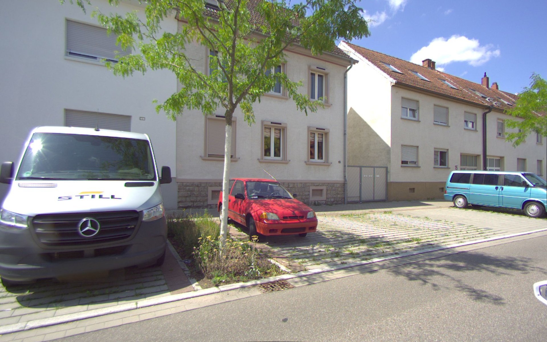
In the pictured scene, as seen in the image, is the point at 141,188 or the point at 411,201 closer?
the point at 141,188

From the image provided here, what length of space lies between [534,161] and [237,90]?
3555 centimetres

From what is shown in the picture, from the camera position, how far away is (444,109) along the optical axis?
20.1 metres

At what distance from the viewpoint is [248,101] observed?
731 centimetres

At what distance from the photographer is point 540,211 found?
1267 cm

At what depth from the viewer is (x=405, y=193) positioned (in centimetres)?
1767

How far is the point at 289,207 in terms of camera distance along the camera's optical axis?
246 inches

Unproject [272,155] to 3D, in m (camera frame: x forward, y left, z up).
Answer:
(12.82, 0.16, 0.78)

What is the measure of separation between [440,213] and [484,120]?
1692 cm

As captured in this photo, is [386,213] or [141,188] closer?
[141,188]

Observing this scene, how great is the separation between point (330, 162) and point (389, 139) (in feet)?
15.8

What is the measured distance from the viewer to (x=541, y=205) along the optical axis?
37.5 ft

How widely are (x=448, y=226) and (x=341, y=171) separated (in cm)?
701

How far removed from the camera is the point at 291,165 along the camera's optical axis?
13.4 meters

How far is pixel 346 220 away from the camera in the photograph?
864cm

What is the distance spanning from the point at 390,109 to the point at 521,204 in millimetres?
7897

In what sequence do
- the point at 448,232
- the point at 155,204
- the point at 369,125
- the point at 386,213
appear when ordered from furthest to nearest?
the point at 369,125
the point at 386,213
the point at 448,232
the point at 155,204

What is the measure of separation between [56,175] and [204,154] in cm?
783

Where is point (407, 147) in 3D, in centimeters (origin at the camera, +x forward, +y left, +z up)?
(1796, -846, 155)

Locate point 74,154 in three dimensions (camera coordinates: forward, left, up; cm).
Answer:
(512, 367, 33)

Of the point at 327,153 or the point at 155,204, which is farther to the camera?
the point at 327,153

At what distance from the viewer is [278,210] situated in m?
6.08

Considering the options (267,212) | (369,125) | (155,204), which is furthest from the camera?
(369,125)
